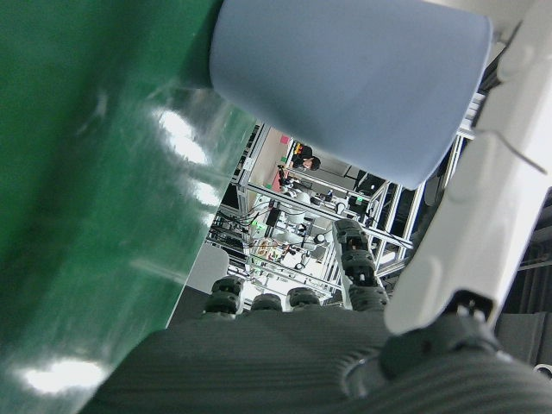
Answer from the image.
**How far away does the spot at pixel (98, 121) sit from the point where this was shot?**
0.10m

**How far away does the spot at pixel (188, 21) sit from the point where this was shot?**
0.13m

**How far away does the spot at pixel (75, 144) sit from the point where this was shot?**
0.09m

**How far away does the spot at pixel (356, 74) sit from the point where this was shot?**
0.14m

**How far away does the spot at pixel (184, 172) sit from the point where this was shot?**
0.19m

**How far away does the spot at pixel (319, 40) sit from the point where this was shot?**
0.14m

